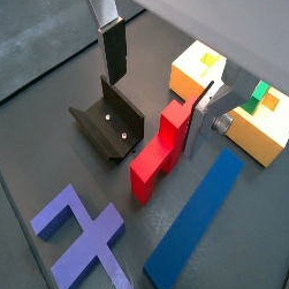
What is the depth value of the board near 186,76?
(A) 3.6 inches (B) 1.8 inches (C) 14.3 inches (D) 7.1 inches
C
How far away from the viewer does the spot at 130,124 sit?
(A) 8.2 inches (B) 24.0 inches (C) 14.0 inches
C
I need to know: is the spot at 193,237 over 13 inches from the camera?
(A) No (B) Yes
A
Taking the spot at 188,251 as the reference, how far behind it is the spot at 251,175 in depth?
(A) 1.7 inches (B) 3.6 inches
B
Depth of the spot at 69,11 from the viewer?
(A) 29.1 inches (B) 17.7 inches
B
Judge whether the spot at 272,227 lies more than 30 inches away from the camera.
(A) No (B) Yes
A
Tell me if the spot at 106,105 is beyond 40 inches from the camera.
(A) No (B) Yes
A
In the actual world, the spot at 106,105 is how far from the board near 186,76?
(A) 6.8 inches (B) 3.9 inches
A
